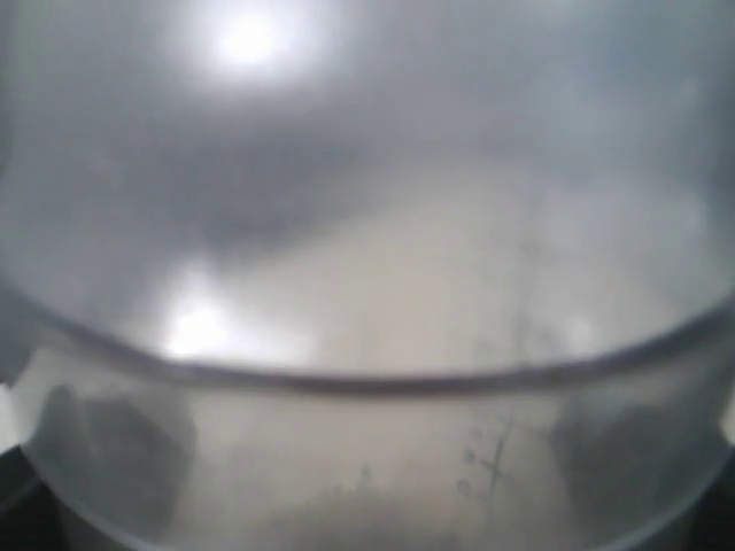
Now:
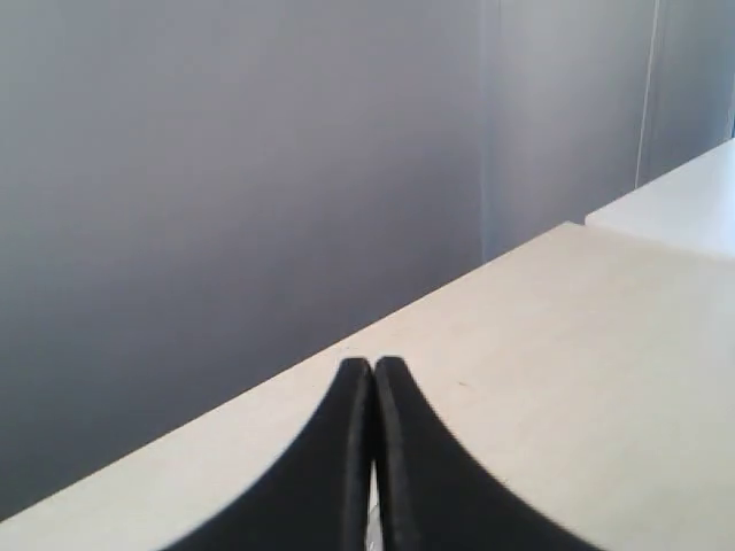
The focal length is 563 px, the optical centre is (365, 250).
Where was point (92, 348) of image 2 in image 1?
out of view
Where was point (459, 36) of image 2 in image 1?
out of view
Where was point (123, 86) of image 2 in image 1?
out of view
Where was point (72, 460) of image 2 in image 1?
out of view
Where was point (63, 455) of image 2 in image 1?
out of view
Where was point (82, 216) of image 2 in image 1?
out of view
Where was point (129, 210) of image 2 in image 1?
out of view
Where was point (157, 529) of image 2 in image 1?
out of view
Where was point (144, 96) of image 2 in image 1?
out of view
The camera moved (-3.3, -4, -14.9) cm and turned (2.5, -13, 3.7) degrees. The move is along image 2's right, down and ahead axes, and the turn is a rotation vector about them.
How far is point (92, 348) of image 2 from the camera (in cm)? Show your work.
In image 1: out of view, so can't triangulate
Depth ≈ 88.1 cm
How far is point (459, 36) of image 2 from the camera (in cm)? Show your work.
In image 1: out of view, so can't triangulate
Depth ≈ 113.9 cm
